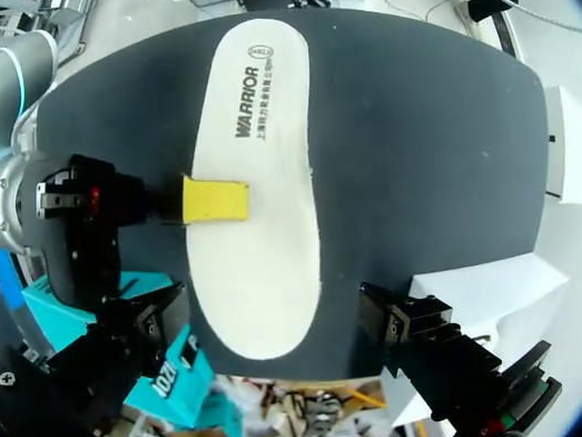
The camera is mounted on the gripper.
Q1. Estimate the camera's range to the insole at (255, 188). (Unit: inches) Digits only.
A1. 5

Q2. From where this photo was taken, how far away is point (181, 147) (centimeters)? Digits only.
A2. 29

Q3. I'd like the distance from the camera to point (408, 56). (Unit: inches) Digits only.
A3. 10

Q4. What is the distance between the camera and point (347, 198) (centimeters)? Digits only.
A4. 31

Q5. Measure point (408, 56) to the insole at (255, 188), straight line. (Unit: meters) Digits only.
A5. 0.30

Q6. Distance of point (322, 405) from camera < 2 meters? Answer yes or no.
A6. yes

